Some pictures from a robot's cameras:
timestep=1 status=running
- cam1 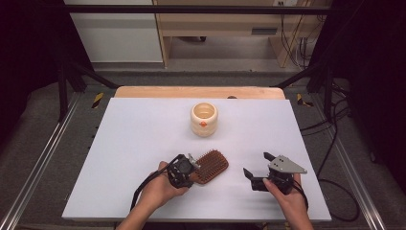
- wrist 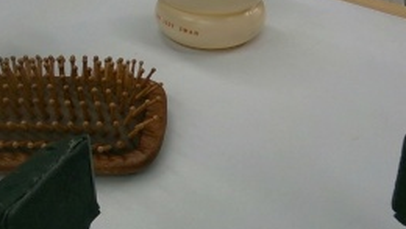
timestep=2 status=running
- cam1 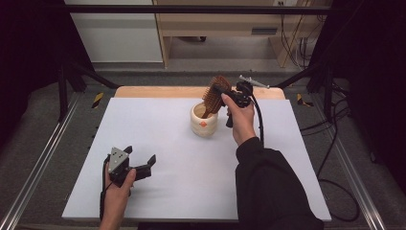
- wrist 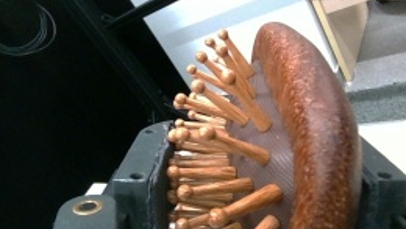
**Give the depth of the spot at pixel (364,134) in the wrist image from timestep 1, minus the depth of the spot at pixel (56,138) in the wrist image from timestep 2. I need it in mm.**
-1145 mm.

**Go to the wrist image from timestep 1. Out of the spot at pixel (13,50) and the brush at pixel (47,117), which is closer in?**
The brush at pixel (47,117).

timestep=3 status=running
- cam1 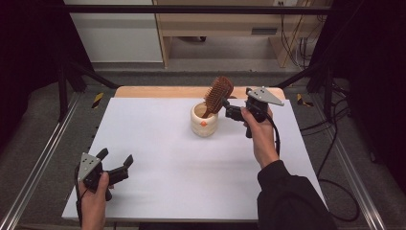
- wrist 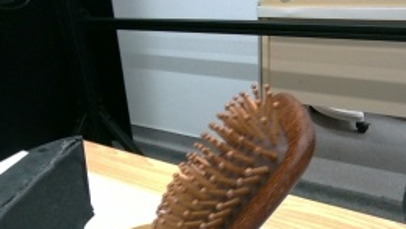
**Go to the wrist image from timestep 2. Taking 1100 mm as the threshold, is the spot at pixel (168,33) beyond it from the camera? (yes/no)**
Yes.

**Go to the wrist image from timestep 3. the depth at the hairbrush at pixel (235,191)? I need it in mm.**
151 mm.

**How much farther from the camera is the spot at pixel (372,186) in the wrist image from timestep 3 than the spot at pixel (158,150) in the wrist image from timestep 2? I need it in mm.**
1285 mm.

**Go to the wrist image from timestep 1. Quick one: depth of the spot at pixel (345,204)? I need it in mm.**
178 mm.

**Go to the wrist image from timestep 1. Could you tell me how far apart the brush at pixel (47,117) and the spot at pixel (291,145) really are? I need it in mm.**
149 mm.

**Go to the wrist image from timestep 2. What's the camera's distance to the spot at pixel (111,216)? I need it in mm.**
67 mm.

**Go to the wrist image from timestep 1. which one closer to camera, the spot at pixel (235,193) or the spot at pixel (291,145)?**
The spot at pixel (235,193).

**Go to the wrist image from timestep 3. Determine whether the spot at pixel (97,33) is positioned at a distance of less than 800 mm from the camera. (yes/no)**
No.

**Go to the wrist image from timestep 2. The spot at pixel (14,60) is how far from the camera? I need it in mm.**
1289 mm.

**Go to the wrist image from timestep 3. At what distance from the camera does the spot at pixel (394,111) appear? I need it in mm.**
1245 mm.

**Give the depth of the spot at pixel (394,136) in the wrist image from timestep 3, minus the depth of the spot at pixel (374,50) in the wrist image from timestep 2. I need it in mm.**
229 mm.

